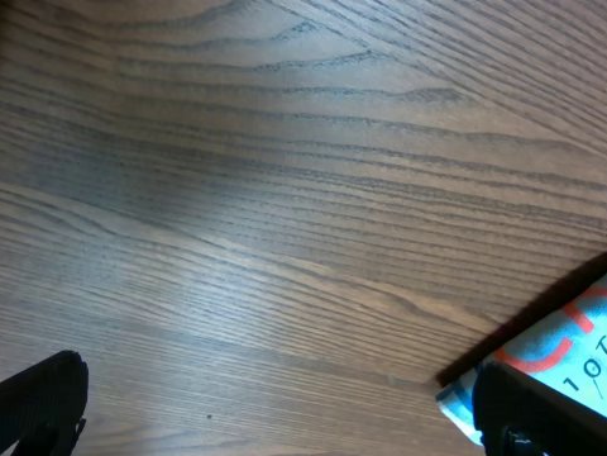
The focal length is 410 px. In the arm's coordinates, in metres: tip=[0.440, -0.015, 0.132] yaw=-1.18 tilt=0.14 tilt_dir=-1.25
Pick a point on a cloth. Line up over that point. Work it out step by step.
Cloth: at (603, 350)
Going straight down, the gripper lands at: (246, 176)
Error right in the image ≈ 0.220 m
Error up in the image ≈ -0.109 m
Image right, in the arm's axes = (cos(yaw), sin(yaw)) = (cos(-1.18), sin(-1.18)) = (0.381, -0.925)
Image up, in the arm's axes = (-sin(yaw), cos(yaw)) = (0.925, 0.381)
Move = error right × image right + error up × image up = 0.220 × (0.381, -0.925) + (-0.109) × (0.925, 0.381) = (-0.017, -0.245) m
Target = tip + move = (0.440, -0.015) + (-0.017, -0.245) = (0.423, -0.260) m
Length of the move = √((-0.017)² + (-0.245)²) = 0.246 m
Lined up before the move (within 0.02 m)? 0.246 ≥ 0.02, so no
